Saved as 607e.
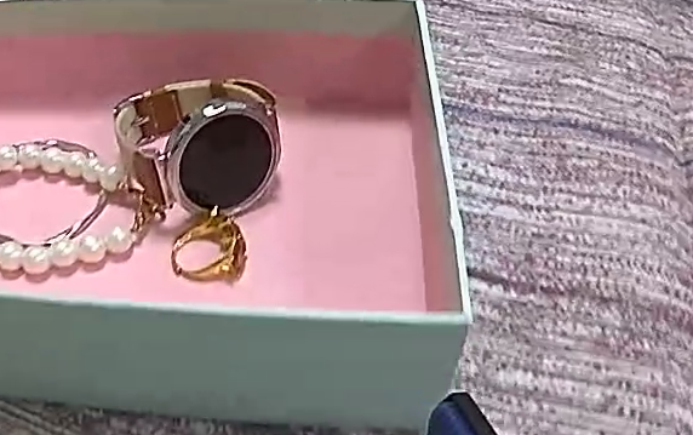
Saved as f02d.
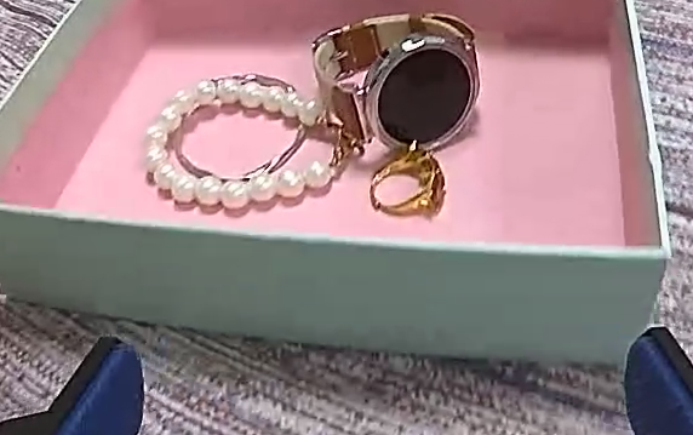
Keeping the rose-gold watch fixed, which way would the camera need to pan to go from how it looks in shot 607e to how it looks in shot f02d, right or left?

left

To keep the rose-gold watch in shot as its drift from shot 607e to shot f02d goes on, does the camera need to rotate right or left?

right

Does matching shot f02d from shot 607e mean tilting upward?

no

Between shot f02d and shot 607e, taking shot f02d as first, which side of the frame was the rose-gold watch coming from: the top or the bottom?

the top

